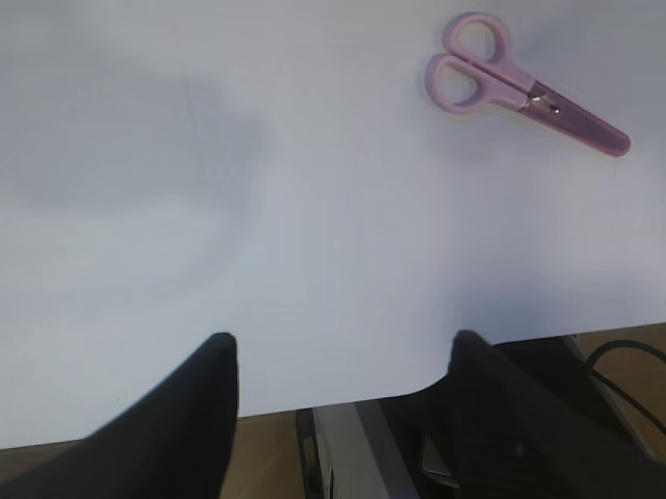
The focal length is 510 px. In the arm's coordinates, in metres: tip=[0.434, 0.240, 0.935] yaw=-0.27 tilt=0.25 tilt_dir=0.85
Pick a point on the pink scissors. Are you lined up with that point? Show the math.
Pink scissors: pixel (519, 92)
Where the gripper would land: (306, 252)
Gap right in the image ≈ 0.116 m
Gap up in the image ≈ 0.090 m
Image right, in the arm's axes = (cos(yaw), sin(yaw)) = (cos(-0.27), sin(-0.27)) = (0.964, -0.267)
Image up, in the arm's axes = (-sin(yaw), cos(yaw)) = (0.267, 0.964)
Move = gap right × image right + gap up × image up = 0.116 × (0.964, -0.267) + 0.090 × (0.267, 0.964) = (0.136, 0.056) m
Target = tip + move = (0.434, 0.240) + (0.136, 0.056) = (0.570, 0.296) m
Distance to move = √(0.136² + 0.056²) = 0.147 m
Lined up (within 0.02 m)? 0.147 ≥ 0.02, so no
